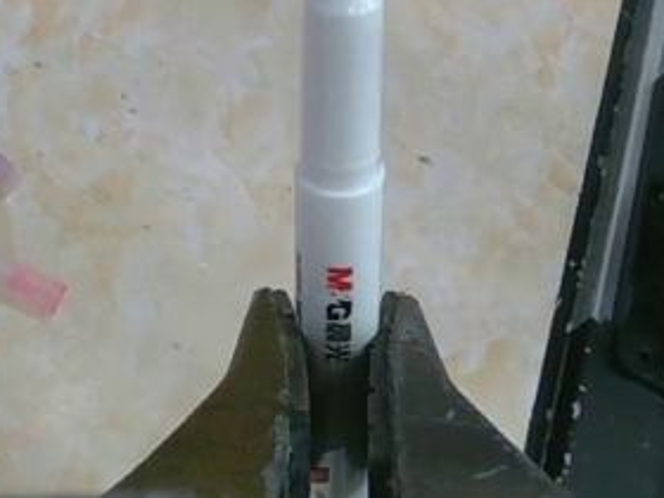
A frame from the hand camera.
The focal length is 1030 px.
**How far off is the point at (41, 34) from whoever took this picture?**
17 in

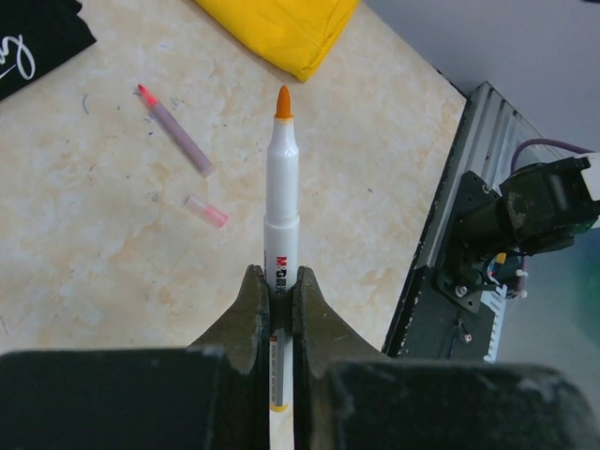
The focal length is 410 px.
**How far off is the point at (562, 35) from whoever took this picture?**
23 in

